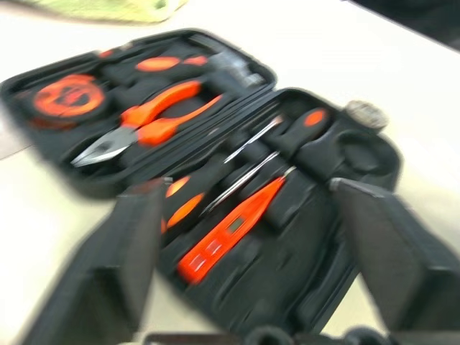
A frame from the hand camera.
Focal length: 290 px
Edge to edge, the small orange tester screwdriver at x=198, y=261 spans 2 cm.
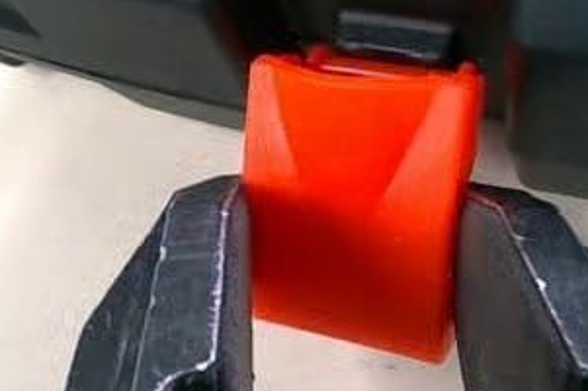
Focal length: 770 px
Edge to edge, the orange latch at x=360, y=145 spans 3 cm.
